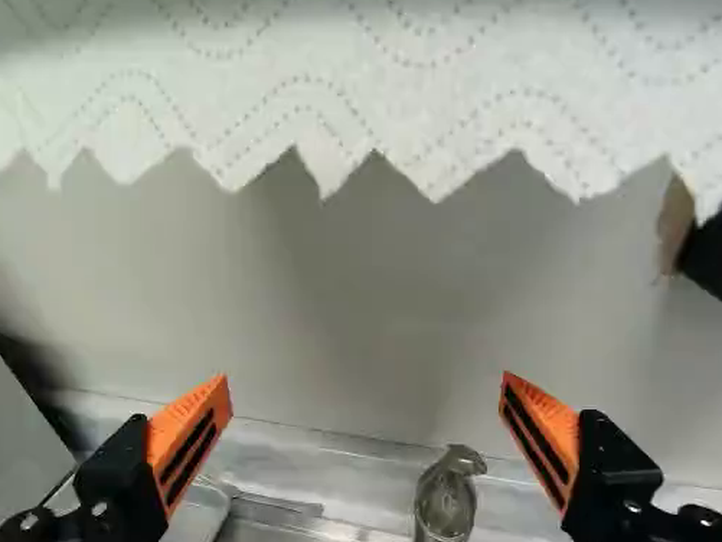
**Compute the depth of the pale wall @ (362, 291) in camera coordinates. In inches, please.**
about 12.4 inches

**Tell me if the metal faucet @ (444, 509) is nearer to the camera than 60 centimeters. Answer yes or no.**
yes

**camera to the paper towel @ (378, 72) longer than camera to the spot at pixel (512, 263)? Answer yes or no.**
no

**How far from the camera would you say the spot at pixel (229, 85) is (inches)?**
about 2.9 inches

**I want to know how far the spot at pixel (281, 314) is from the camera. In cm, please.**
about 34.7 centimeters

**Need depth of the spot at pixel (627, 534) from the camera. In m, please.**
about 0.089 meters

